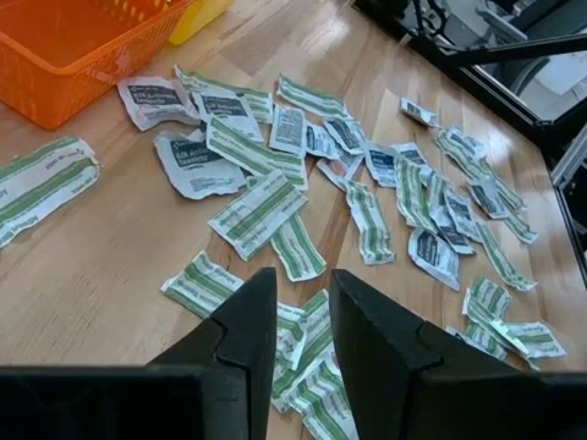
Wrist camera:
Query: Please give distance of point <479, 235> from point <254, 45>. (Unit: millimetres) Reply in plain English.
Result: Taking depth into account, point <479, 235> and point <254, 45> are 307 mm apart.
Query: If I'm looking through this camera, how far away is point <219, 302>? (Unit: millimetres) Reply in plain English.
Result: From the viewpoint of this photo, point <219, 302> is 222 mm away.
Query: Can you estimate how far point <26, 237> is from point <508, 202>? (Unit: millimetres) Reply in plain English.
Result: The real-world distance between point <508, 202> and point <26, 237> is approximately 521 mm.
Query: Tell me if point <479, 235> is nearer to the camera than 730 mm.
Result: yes
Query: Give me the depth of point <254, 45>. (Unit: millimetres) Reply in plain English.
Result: The distance between the lens and point <254, 45> is 412 mm.
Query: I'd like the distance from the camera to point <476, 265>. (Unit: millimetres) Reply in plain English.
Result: The z-distance from the camera to point <476, 265> is 389 mm.
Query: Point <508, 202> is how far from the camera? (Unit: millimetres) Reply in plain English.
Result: The estimated depth of point <508, 202> from the camera is 517 mm.
